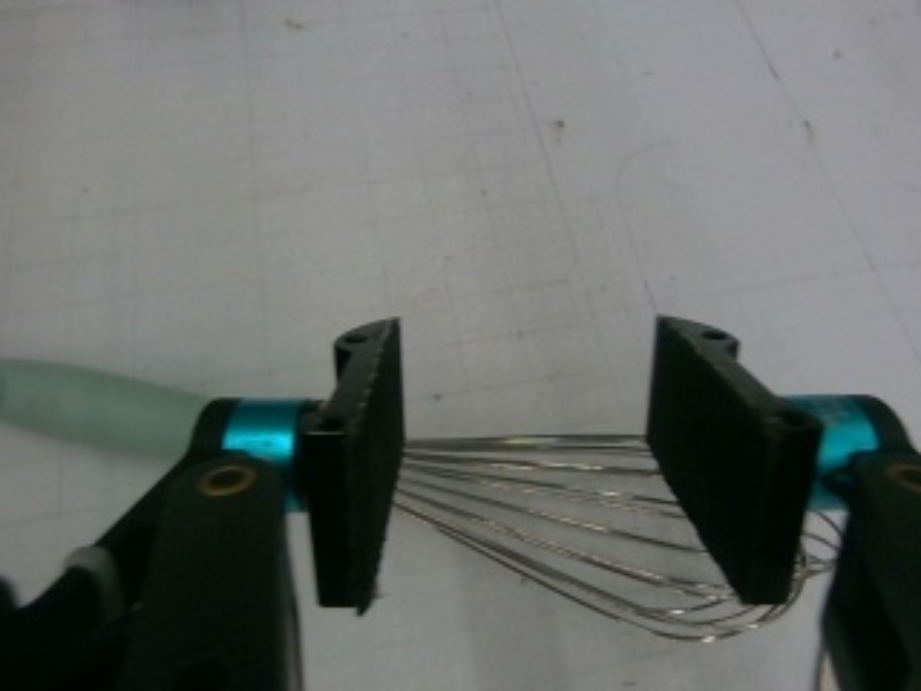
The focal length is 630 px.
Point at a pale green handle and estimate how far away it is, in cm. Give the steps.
Location: (87, 407)
Opposite edges: (64, 439), (80, 368)
Size in pixels = √((80 - 64)² + (439 - 368)²) = 73 px
Physical size ≈ 2.4 cm
Distance = focal length · physical size / size in pixels = 630 · 2.4 / 73 = 20.7 cm
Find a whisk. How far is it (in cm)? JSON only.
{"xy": [559, 505], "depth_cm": 21.3}
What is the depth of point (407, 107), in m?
0.28
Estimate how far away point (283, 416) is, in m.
0.08
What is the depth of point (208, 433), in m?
0.08
